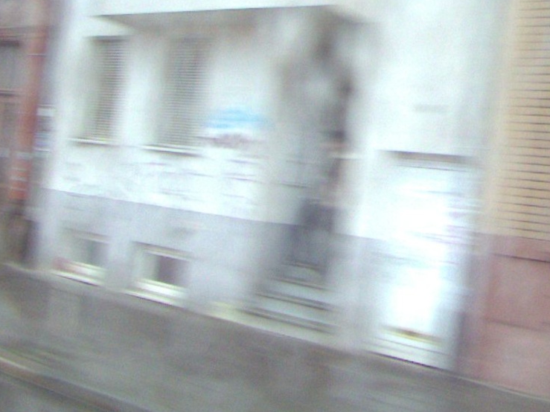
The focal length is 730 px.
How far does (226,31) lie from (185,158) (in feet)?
5.27

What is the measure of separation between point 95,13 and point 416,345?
5.91 metres

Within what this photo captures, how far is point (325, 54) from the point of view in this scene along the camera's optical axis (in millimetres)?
9486

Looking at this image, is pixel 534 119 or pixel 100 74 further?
pixel 100 74

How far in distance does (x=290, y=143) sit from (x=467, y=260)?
3.00m

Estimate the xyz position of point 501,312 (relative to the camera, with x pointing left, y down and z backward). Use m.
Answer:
(-2.13, 0.97, -6.66)

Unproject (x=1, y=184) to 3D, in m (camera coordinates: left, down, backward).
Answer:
(4.30, -0.33, -13.24)

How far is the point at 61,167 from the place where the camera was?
1155cm

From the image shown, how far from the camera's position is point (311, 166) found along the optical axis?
9.43 metres

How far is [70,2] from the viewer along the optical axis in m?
11.8

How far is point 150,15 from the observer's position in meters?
9.62

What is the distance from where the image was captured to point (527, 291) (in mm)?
6514

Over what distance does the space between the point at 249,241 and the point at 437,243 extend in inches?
98.1

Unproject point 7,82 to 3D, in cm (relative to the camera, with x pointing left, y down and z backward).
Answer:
(424, -194, -1341)

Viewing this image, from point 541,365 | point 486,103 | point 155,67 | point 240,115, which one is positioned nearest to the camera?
point 541,365

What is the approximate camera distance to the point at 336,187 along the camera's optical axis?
28.2 feet

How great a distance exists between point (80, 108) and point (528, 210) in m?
7.13

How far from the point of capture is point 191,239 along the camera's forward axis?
9.57 meters

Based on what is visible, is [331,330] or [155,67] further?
[155,67]

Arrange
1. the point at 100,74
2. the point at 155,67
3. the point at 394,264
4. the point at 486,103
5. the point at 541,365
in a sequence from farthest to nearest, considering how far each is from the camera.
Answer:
the point at 100,74
the point at 155,67
the point at 394,264
the point at 486,103
the point at 541,365

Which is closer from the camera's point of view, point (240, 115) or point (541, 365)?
point (541, 365)

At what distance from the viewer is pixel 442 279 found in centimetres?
729

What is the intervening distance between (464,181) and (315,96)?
2.85 metres
